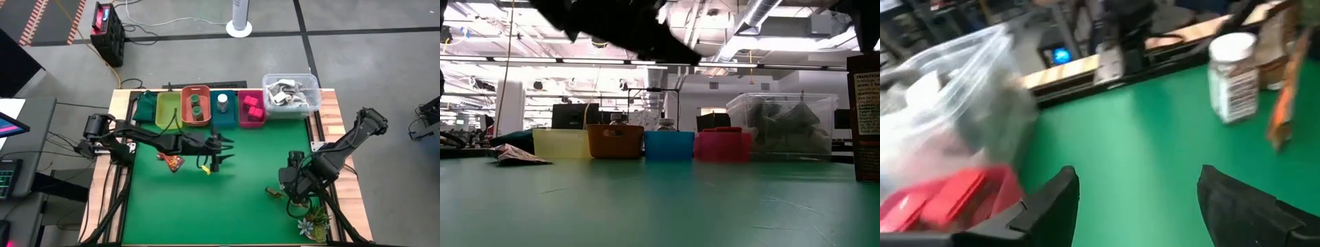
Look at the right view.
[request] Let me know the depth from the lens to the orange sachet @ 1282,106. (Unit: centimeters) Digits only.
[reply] 26.9
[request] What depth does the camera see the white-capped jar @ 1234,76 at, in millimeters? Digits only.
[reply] 306
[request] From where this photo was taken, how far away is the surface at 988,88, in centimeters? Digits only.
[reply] 38.5
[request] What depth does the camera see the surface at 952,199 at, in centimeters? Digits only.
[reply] 29.4
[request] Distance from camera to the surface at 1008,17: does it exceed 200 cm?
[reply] Yep.
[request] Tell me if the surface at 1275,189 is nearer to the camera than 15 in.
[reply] Yep.
